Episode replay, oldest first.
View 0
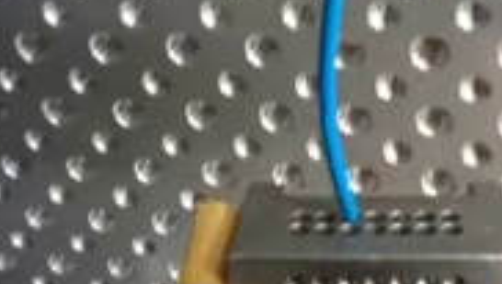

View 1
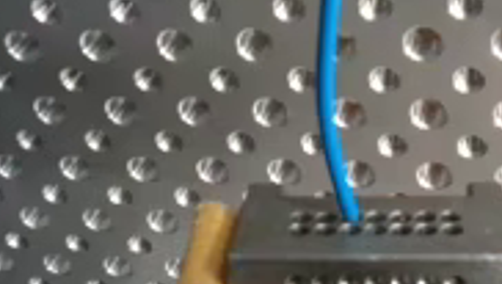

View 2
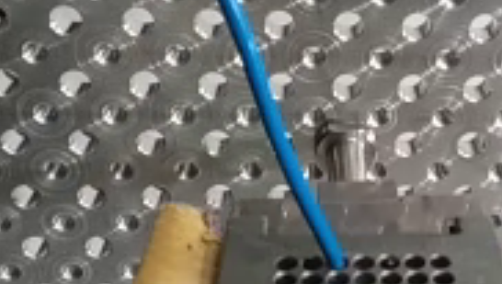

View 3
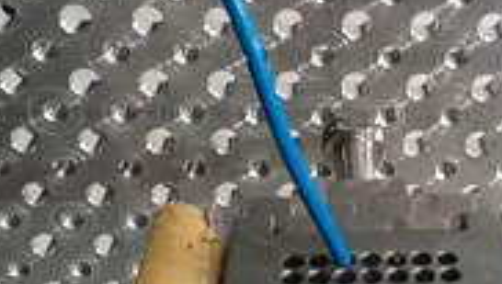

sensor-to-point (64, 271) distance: 292 mm.
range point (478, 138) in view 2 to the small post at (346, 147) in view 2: 43 mm.
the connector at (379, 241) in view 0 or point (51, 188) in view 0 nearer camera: The connector at (379, 241) in view 0.
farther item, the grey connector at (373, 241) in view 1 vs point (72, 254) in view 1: Point (72, 254) in view 1.
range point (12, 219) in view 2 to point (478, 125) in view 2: 151 mm.
